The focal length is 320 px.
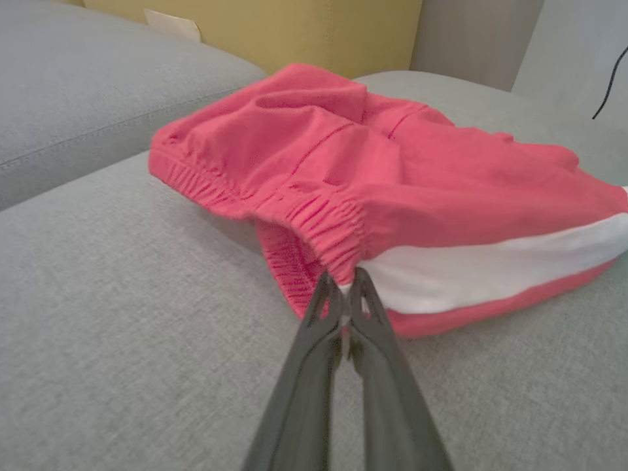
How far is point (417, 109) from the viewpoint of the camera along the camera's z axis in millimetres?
210

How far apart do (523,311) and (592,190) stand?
0.12 metres

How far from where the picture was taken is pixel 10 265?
0.18 m

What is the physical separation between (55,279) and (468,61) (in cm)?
78.6

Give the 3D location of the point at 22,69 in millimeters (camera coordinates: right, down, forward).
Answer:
(-411, -234, 474)

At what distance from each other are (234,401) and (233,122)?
0.13 m

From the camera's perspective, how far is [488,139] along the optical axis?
0.20m

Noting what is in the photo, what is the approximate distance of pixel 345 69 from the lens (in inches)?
23.00

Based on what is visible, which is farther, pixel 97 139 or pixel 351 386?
pixel 97 139

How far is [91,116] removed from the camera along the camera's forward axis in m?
0.42

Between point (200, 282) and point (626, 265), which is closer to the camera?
point (200, 282)

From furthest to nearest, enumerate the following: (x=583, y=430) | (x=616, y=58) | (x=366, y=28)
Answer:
(x=616, y=58)
(x=366, y=28)
(x=583, y=430)

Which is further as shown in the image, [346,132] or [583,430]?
[346,132]

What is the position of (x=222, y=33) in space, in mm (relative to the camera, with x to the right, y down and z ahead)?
(-189, -420, 690)

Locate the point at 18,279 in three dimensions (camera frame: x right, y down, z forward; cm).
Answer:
(-15.2, 2.2, 17.1)

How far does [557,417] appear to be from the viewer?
11.6 cm

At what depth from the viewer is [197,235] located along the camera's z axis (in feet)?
0.62

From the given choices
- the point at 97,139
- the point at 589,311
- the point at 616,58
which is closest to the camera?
the point at 589,311

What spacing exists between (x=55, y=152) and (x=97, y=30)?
45.0 cm

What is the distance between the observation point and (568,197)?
19.4cm

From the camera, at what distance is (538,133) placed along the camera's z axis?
1.032ft

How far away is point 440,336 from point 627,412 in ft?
0.28

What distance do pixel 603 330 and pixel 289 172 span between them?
0.596 ft
